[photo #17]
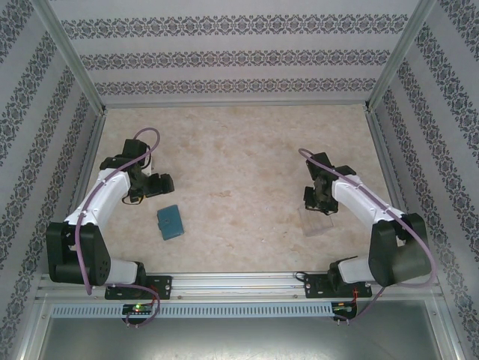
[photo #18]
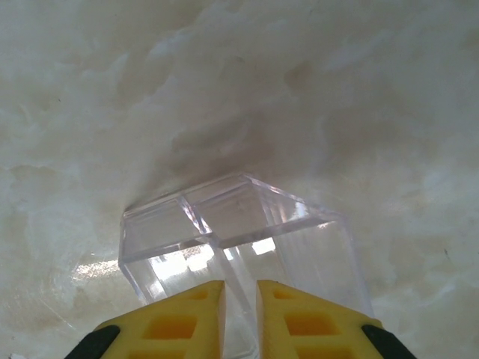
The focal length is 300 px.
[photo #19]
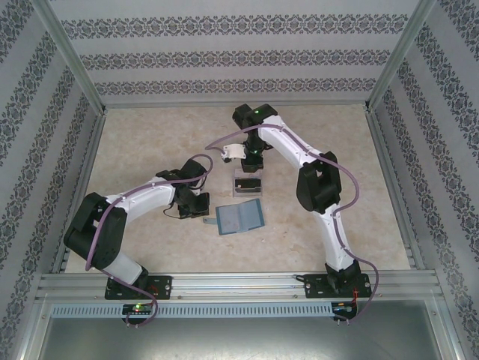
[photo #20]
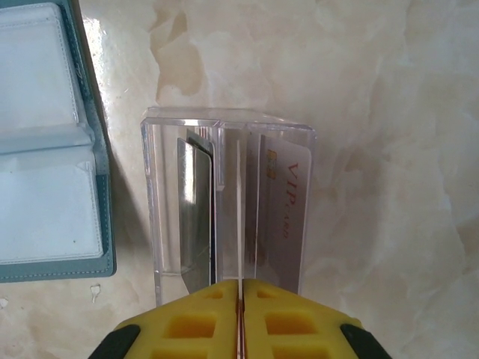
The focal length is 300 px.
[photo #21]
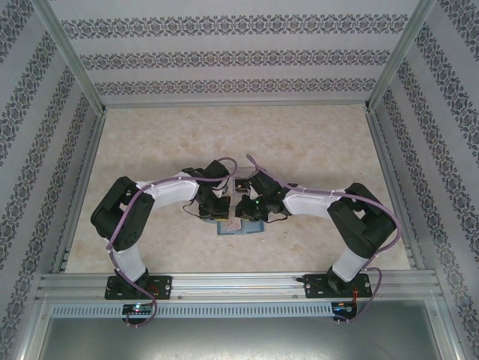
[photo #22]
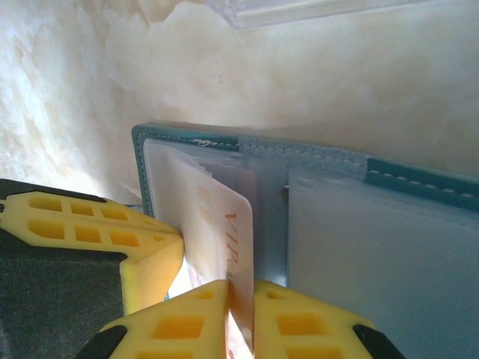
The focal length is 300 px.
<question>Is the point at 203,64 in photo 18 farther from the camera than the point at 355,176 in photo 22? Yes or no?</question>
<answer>yes</answer>
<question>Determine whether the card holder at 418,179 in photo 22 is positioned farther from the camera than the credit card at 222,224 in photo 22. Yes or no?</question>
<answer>no</answer>
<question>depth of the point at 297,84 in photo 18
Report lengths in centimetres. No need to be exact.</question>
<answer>around 12 centimetres</answer>
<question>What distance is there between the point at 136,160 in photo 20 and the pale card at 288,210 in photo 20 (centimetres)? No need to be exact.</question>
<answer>around 10 centimetres</answer>
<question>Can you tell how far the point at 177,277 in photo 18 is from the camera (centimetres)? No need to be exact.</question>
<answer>around 14 centimetres</answer>
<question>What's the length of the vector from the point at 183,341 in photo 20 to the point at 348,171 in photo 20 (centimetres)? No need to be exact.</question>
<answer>around 13 centimetres</answer>
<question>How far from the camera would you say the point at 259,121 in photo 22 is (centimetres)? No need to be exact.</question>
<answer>around 9 centimetres</answer>
